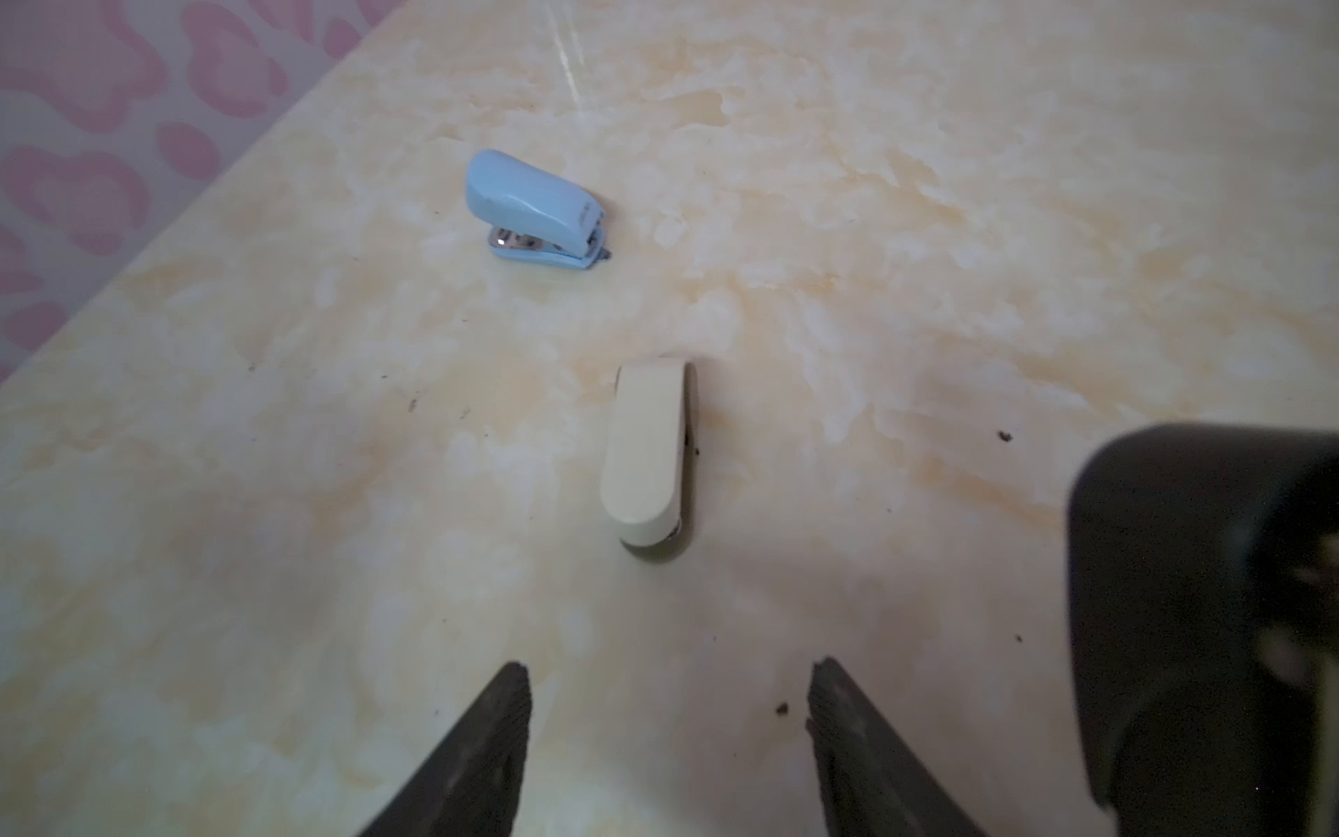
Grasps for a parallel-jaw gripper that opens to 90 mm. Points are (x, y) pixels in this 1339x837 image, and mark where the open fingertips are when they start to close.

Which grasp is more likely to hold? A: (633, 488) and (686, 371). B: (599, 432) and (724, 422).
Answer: B

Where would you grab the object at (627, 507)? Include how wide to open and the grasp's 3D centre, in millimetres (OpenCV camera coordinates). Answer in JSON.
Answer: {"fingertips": [[596, 462], [720, 462]], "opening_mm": 45, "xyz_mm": [-3, 14, 167]}

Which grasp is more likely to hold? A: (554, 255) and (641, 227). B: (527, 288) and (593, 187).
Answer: B

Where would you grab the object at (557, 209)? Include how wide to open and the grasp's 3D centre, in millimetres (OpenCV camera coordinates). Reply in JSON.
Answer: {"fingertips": [[469, 232], [620, 247]], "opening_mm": 78, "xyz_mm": [-58, -78, 217]}

